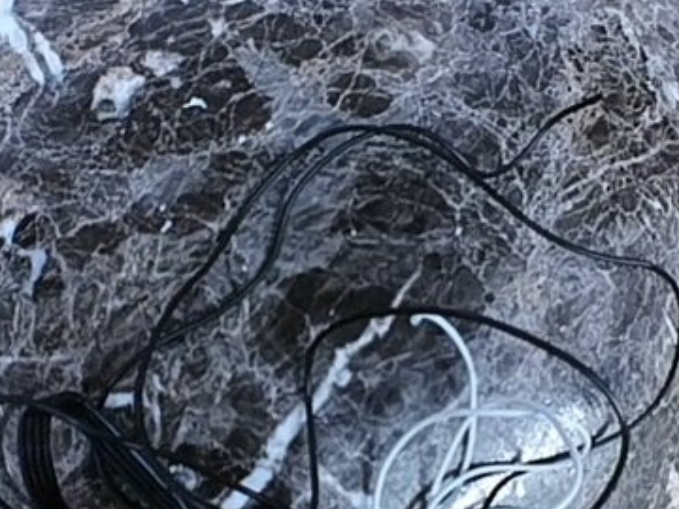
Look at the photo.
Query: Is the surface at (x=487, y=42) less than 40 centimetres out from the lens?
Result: yes
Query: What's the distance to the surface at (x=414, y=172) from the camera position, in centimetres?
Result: ~18.8 centimetres
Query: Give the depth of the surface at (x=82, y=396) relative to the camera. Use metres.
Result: ~0.144 metres
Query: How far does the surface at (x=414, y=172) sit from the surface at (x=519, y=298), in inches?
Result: ~2.0 inches
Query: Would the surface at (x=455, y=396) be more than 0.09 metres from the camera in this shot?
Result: yes
